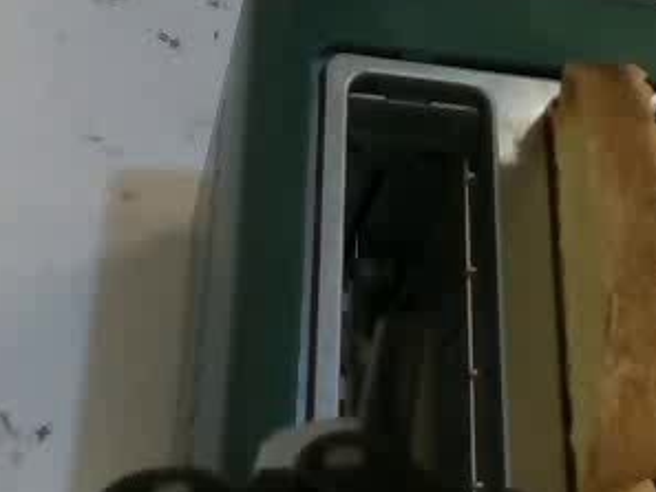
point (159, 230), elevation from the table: 0.0 centimetres
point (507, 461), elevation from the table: 16.3 centimetres
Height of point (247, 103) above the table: 15.4 centimetres
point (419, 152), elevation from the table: 13.0 centimetres
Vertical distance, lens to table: 42.1 centimetres
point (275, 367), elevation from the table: 15.9 centimetres
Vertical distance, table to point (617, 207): 21.0 centimetres
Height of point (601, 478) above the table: 18.5 centimetres
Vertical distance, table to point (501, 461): 16.2 centimetres
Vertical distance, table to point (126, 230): 0.0 centimetres
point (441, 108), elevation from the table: 15.1 centimetres
